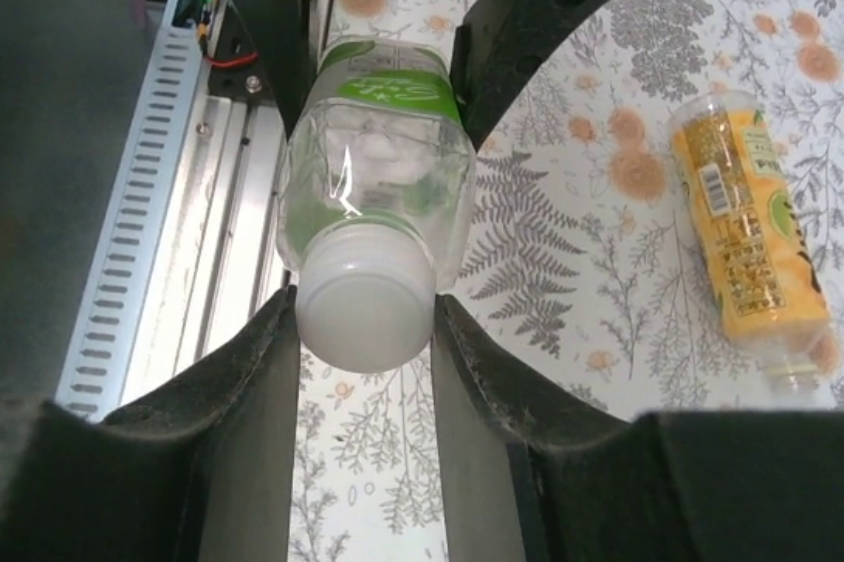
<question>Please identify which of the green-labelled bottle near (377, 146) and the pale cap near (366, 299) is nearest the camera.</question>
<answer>the pale cap</answer>
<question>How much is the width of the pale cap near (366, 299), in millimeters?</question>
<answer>around 31 millimeters</answer>
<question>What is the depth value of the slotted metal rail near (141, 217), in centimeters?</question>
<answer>around 43 centimeters</answer>
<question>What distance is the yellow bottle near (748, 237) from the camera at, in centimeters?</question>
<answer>around 40 centimeters</answer>
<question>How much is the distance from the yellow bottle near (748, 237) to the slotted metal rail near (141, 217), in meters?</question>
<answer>around 0.41 meters</answer>
